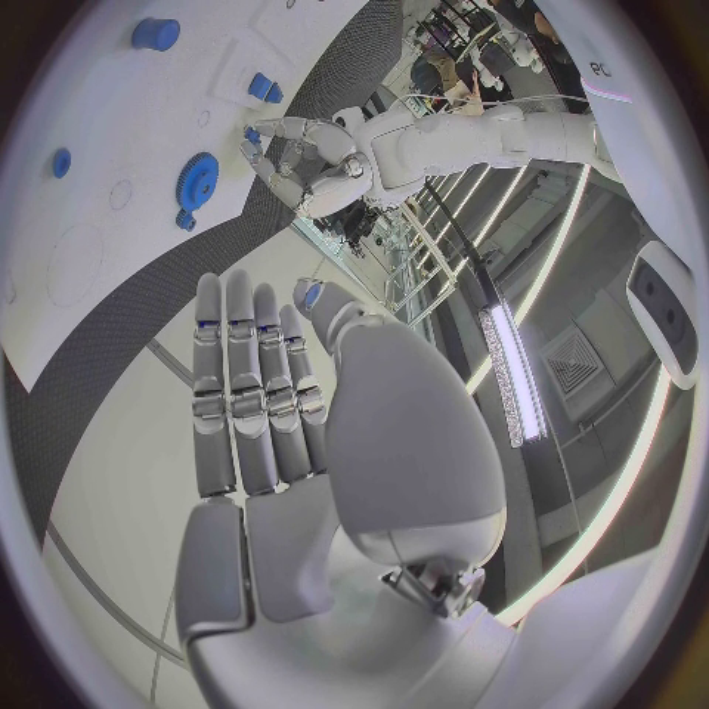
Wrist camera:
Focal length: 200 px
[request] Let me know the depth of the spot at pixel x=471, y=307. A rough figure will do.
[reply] 213 centimeters
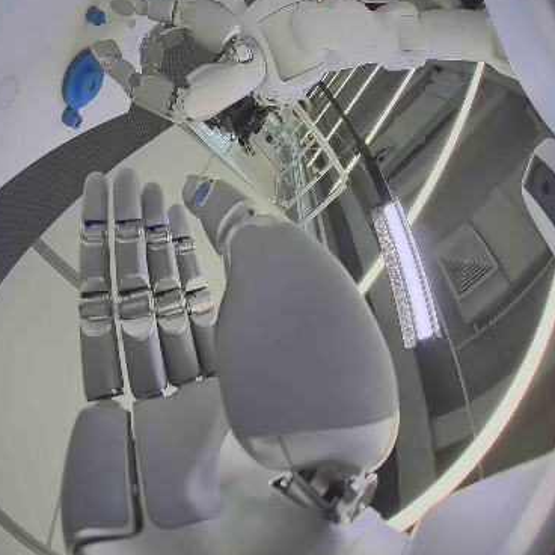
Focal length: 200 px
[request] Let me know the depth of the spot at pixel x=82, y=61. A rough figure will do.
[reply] 9 centimeters
